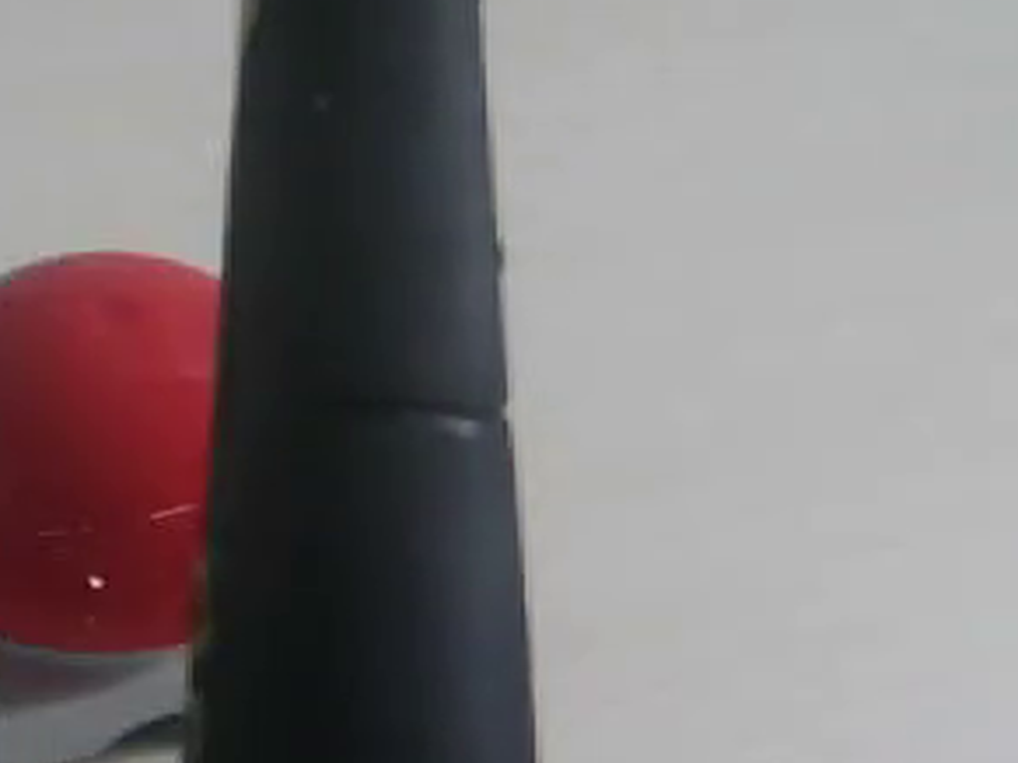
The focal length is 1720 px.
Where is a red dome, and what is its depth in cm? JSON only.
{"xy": [50, 460], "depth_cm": 29.9}
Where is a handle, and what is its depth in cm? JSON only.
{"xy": [358, 460], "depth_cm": 9.8}
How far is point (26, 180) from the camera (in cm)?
44.3
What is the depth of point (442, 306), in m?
0.105
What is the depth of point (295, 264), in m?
0.106
